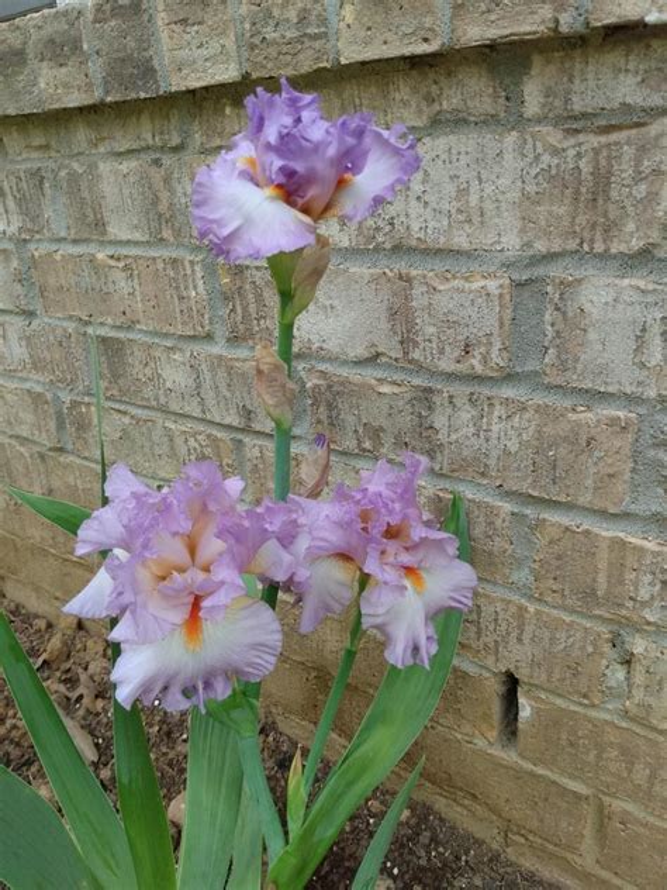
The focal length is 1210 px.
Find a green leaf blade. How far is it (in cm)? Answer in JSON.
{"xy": [376, 740], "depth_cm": 73.4}
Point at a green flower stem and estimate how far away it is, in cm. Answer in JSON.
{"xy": [282, 433], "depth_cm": 60.0}
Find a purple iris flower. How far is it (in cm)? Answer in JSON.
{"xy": [180, 587], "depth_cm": 56.1}
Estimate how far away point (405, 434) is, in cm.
79.5
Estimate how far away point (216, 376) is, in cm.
89.2
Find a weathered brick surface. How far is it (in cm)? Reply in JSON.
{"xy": [483, 437], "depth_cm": 75.9}
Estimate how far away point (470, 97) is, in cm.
69.6
